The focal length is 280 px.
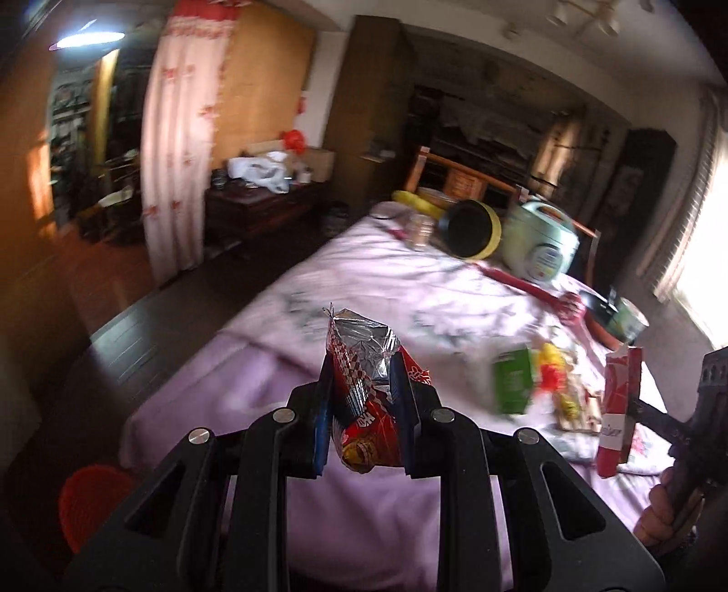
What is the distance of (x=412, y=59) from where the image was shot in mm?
2323

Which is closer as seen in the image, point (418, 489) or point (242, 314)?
point (418, 489)

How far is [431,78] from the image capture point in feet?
12.551

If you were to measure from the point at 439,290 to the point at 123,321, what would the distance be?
160.3 centimetres

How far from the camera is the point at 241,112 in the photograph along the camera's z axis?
1.550m

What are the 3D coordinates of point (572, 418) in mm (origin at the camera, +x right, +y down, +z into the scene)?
(301, 184, 292)

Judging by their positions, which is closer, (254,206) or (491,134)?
(254,206)

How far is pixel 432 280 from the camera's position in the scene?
528mm

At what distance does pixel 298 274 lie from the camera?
1.364 feet

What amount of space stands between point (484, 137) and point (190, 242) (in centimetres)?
500.5

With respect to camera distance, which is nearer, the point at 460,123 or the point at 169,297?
the point at 169,297

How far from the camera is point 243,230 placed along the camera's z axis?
1.631m

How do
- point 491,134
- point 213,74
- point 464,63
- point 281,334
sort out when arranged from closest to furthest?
point 281,334
point 213,74
point 464,63
point 491,134

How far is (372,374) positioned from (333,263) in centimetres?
37.5

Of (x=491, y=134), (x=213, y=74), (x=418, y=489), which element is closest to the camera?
(x=418, y=489)

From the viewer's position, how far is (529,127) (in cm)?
367.7

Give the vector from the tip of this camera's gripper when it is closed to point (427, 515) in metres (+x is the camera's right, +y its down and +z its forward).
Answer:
(0.054, 0.156, 0.048)

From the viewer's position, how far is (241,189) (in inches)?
65.71

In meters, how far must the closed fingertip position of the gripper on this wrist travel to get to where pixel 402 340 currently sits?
0.234

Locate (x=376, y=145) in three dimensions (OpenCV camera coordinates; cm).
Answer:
(11.2, -143.1, 249.2)

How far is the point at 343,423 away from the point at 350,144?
252.8 centimetres

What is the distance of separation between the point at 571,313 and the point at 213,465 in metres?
0.682

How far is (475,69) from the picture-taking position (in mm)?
2983

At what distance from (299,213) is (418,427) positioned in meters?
2.240

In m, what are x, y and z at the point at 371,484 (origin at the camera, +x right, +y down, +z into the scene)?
(0.006, 0.166, 0.201)

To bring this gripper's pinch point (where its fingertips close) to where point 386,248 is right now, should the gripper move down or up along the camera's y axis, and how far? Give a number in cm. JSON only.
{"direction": "up", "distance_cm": 12.7}

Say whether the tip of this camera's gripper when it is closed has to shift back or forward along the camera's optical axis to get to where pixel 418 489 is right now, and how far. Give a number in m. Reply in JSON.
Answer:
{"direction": "forward", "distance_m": 0.075}
